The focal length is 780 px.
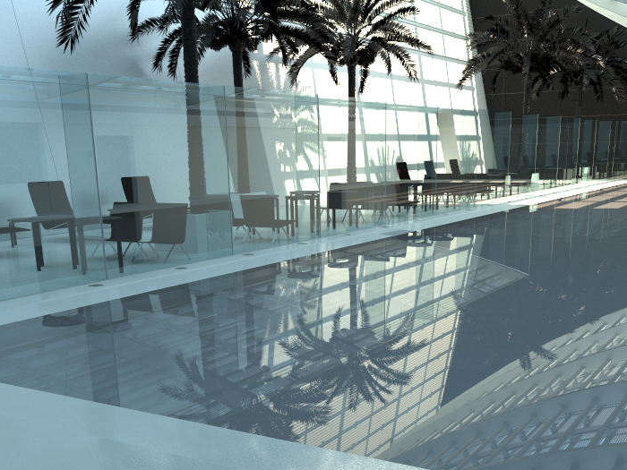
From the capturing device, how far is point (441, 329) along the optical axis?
24.8 ft

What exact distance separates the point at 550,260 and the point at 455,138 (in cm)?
953

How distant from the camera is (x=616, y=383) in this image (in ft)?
18.5

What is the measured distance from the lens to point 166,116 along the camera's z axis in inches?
465

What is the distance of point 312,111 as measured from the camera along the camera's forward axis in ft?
49.8

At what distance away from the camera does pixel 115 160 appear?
35.9 ft

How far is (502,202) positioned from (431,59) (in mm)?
14412

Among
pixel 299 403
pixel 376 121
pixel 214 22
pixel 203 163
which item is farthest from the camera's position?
pixel 214 22

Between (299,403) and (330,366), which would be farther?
(330,366)

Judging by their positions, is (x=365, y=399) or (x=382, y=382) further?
(x=382, y=382)

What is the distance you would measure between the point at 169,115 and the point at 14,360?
19.3ft

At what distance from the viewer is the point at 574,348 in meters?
6.69

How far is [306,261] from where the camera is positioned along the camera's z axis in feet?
41.2

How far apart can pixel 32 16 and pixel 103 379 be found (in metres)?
14.4

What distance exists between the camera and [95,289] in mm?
10102

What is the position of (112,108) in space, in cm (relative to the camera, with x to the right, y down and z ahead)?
(-267, -164, 1091)

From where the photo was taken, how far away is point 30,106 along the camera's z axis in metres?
9.77

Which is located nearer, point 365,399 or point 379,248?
point 365,399

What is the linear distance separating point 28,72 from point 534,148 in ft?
67.5

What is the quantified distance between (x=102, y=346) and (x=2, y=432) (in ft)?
8.02

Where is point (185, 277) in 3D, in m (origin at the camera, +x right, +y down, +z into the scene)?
(-1.80, 0.60, 11.14)

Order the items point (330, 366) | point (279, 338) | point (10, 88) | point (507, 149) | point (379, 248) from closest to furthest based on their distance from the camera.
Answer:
point (330, 366)
point (279, 338)
point (10, 88)
point (379, 248)
point (507, 149)

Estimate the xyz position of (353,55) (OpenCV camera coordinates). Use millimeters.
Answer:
(1189, -5214, 24773)
